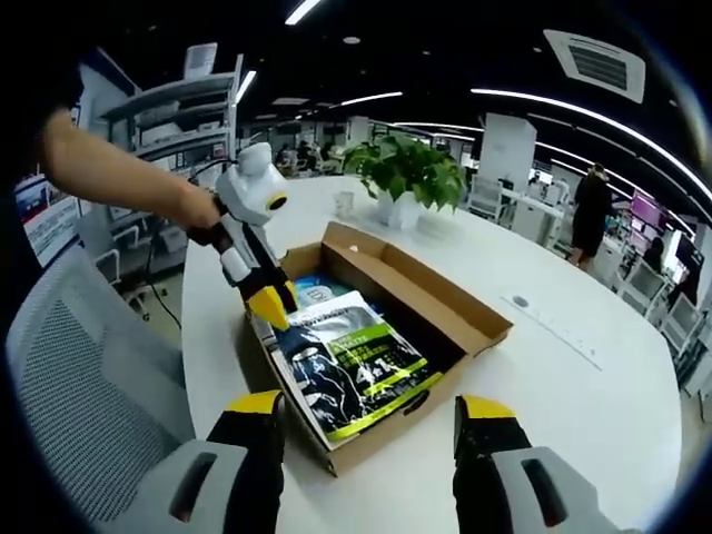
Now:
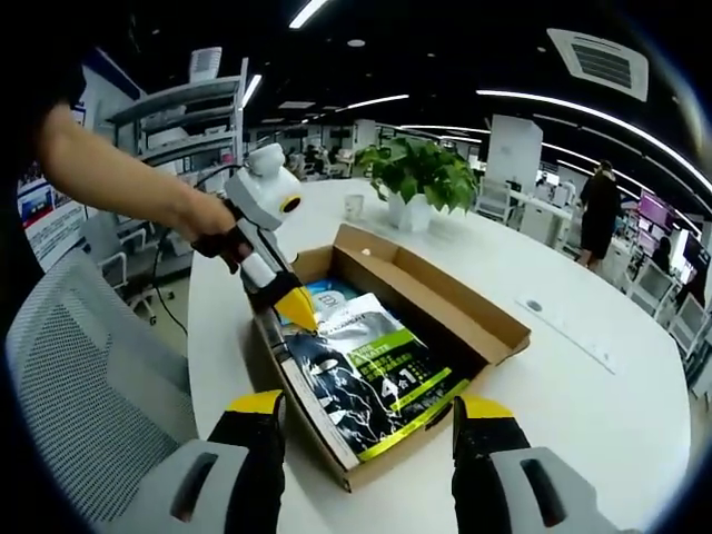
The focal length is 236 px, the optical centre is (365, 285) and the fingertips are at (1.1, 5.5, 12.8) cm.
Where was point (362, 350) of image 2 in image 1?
[341, 340]
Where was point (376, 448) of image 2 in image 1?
[347, 429]
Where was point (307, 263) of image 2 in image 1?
[296, 259]
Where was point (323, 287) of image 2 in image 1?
[311, 282]
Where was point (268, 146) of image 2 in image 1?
[258, 144]
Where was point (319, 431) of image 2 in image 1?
[308, 420]
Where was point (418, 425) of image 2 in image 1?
[390, 411]
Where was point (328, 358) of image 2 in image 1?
[309, 347]
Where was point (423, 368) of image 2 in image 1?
[398, 358]
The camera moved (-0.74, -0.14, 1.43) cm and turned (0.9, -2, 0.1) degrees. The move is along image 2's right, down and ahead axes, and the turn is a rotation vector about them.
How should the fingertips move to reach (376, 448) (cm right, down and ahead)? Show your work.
Same point in image 1: (347, 429)
Lens distortion: too large to triangulate
Depth ~ 13.6 cm
Right of the camera ~ 0.8 cm
Down from the camera ~ 11.5 cm
From the fingertips = (right, down, depth) - fingertips = (0.8, 11.5, 13.6) - (1.1, 5.5, 12.8) = (-0.3, 6.0, 0.8) cm
If I closed now, would that point be between the fingertips? no
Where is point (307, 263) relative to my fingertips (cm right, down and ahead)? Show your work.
Same point in image 1: (296, 259)
Lens distortion: small
With the camera's turn undone = (296, 259) rotated by (-0.9, 2, -0.1) degrees = (305, 263)
Parallax in x = 305 - 307 = -2 px, too small to triangulate
Depth ~ 35.5 cm
Right of the camera ~ -9.0 cm
Down from the camera ~ -3.4 cm
From the fingertips = (right, down, depth) - fingertips = (-9.0, -3.4, 35.5) - (1.1, 5.5, 12.8) = (-10.1, -8.9, 22.7) cm
If I closed now, would that point be between the fingertips? no
